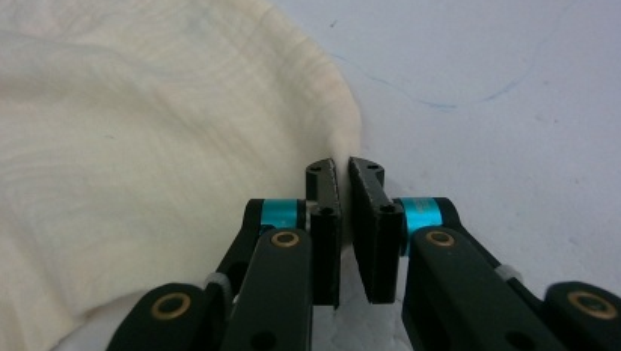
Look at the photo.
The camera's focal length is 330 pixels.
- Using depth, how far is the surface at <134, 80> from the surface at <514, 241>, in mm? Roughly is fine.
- 139mm
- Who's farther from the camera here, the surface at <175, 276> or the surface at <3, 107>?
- the surface at <3, 107>
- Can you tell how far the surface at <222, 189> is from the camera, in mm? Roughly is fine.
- 99mm
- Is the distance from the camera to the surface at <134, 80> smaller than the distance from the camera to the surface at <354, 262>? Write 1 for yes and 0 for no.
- 0
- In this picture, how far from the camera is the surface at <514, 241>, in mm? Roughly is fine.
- 105mm
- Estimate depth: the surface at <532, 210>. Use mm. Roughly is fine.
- 108mm
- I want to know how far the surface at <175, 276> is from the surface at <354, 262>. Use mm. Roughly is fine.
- 51mm
